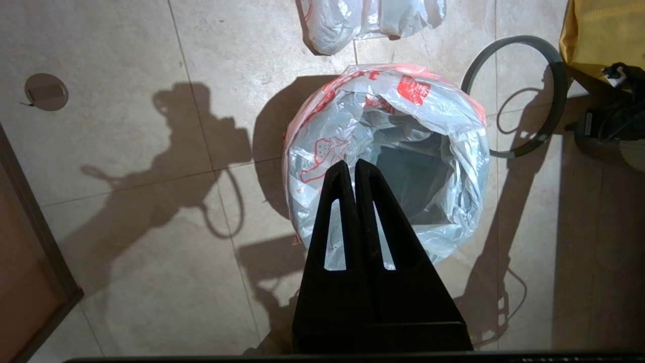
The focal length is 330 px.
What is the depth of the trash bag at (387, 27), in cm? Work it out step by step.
Physical size ≈ 21.3 cm
Edges: (307, 27), (435, 27)
Size in pixels = 435 - 307 = 128 px
Distance = focal length × physical size / size in pixels = 330 × 21.3 / 128 = 54.9 cm
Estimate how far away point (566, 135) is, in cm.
76.4
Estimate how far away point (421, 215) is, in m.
0.446
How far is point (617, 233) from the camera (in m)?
0.875
